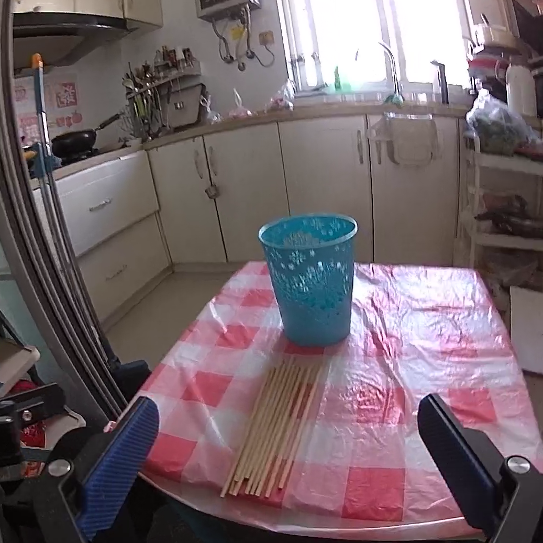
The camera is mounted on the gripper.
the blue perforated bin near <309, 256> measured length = 19.3 centimetres
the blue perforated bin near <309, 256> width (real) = 10.5 centimetres
